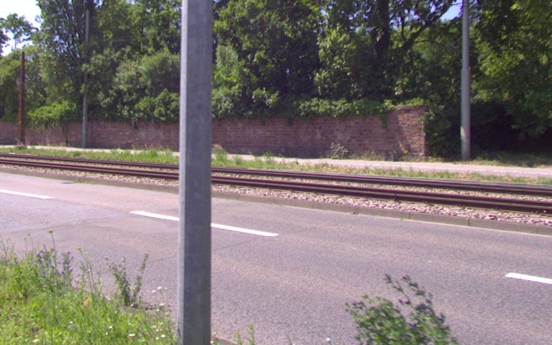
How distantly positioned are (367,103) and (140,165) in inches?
443

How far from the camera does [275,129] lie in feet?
88.5

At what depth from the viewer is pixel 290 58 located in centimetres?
2576

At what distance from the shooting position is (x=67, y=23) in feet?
126

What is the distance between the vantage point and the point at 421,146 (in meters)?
22.1

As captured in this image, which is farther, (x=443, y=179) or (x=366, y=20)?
(x=366, y=20)

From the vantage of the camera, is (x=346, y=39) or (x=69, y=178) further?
(x=346, y=39)

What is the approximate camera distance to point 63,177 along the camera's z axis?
58.1 ft

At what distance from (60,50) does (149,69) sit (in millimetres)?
10039

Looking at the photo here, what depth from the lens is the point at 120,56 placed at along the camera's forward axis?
119 ft

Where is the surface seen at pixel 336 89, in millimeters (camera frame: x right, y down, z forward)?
(2817, -3825, 24343)

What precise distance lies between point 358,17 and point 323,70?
3718 millimetres

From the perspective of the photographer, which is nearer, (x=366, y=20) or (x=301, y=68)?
(x=366, y=20)

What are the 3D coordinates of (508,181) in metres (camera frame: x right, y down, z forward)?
(6.61, 0.19, 15.57)

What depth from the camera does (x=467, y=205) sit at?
34.0 feet

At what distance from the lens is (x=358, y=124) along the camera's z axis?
23981mm

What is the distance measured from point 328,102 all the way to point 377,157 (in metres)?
3.86

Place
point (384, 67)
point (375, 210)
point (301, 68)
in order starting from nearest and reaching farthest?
point (375, 210), point (384, 67), point (301, 68)

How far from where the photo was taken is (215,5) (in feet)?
7.82

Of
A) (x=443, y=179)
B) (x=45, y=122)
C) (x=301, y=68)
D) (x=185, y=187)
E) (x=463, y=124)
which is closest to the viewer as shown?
(x=185, y=187)

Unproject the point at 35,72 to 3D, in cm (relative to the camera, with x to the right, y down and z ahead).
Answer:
(-2231, -890, 4512)

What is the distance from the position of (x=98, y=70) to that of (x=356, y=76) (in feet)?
65.7

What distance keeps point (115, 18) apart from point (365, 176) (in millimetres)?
36697
